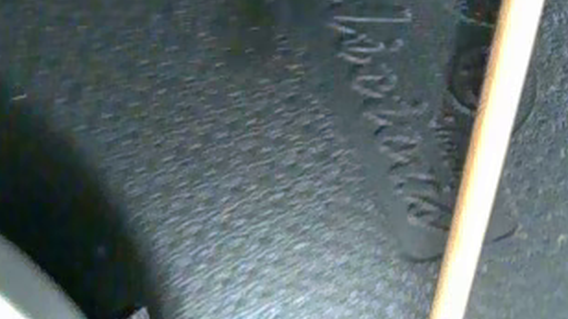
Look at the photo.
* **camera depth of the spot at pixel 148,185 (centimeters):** 14
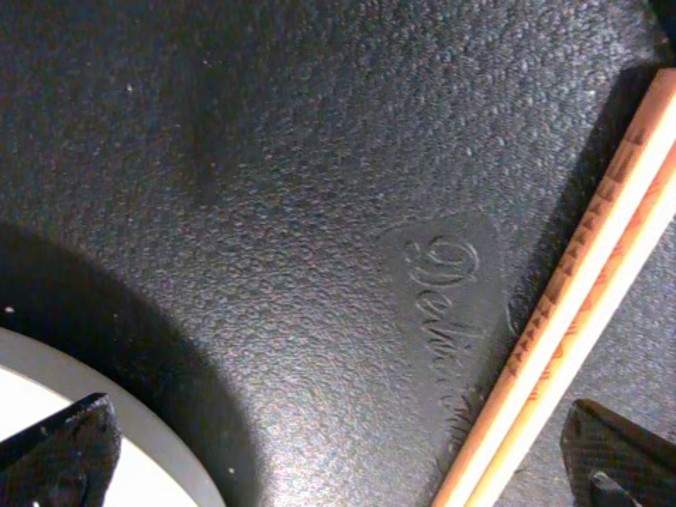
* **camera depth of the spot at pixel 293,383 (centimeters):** 13
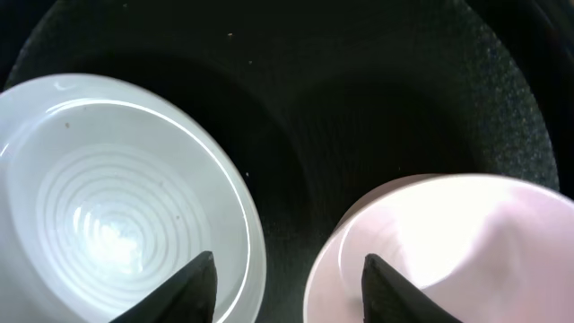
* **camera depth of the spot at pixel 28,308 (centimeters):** 19
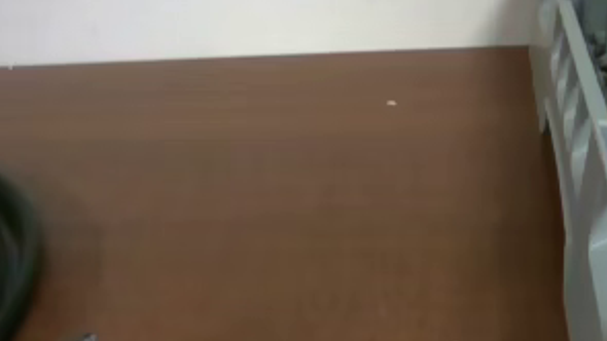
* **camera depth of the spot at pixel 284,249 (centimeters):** 39
